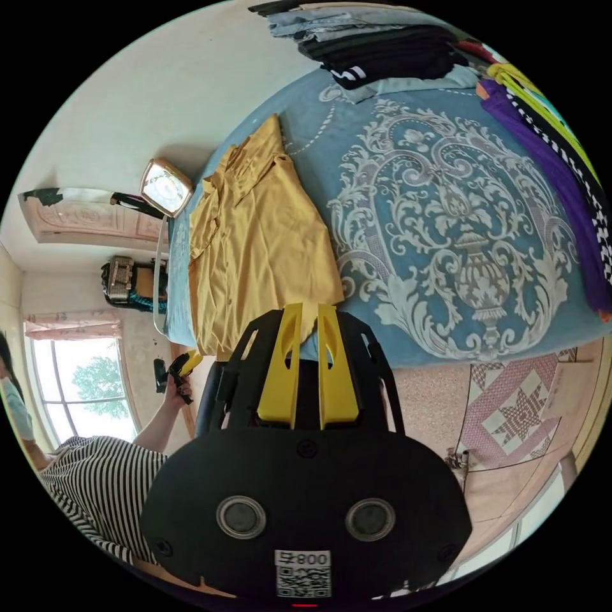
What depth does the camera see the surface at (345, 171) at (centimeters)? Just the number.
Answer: 26
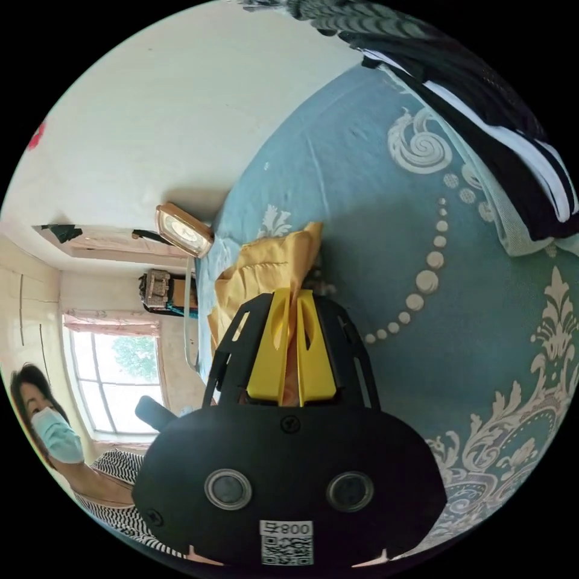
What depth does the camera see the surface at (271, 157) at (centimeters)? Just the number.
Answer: 35
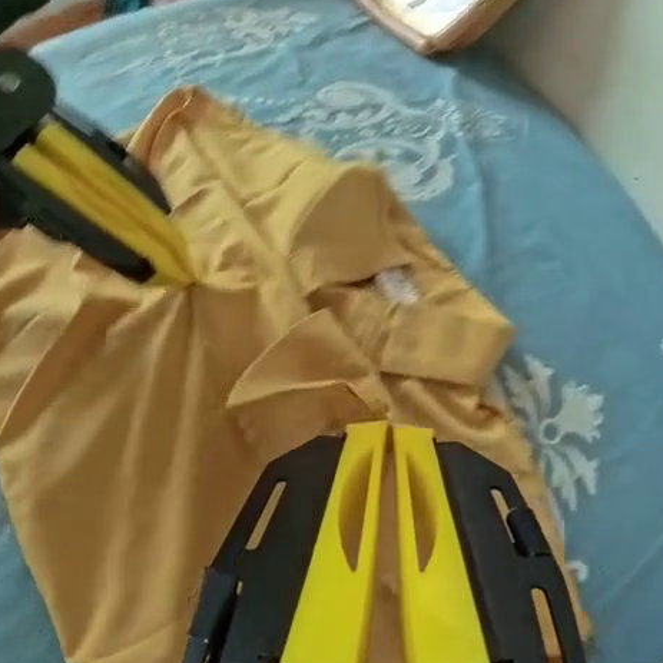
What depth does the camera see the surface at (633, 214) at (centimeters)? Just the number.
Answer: 47
